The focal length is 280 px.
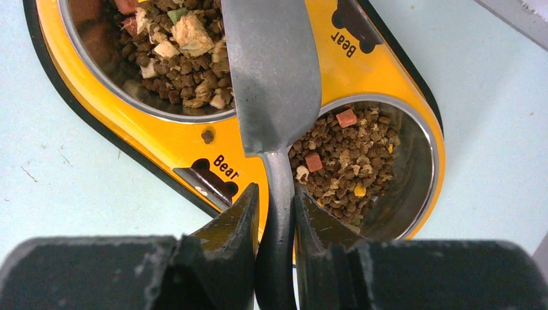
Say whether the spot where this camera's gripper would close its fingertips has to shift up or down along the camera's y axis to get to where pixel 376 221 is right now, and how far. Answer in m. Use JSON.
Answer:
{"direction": "down", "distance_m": 0.042}

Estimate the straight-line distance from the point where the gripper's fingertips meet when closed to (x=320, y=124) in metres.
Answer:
0.086

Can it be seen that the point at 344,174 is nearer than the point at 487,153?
Yes

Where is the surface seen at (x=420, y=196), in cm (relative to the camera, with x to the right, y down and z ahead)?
(12.4, 3.6, 23.9)

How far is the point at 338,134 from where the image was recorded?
0.724 feet

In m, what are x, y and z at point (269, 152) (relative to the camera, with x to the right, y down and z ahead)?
(-0.003, -0.001, 0.124)

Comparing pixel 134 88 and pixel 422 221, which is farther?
pixel 422 221

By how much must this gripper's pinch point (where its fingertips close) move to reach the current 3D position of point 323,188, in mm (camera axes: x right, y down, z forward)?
(38, 8, 73)

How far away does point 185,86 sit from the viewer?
0.600 ft

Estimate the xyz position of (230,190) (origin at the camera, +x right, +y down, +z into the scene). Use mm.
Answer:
(-33, 25, 197)

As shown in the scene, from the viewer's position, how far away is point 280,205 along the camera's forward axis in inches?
4.56

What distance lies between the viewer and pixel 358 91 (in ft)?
0.646

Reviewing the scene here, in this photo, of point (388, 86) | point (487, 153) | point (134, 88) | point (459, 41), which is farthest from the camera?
point (487, 153)

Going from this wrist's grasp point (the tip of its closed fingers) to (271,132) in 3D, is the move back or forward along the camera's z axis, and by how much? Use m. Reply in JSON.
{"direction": "back", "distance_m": 0.026}

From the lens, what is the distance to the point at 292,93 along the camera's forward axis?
0.124m

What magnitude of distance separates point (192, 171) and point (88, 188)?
9.9 cm

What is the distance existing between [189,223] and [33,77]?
0.158 m

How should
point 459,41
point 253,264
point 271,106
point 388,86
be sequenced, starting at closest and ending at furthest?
point 253,264, point 271,106, point 388,86, point 459,41

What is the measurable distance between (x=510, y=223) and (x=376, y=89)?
0.265m

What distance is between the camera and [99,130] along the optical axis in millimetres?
207

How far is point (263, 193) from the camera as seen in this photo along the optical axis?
20.1 centimetres

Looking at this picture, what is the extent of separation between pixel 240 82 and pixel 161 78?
0.311ft

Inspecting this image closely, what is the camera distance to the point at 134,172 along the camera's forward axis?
0.737 feet

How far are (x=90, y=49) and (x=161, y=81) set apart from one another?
0.137ft

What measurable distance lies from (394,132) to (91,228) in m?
0.267

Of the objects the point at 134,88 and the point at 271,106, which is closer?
the point at 271,106

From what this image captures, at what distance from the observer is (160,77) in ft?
0.611
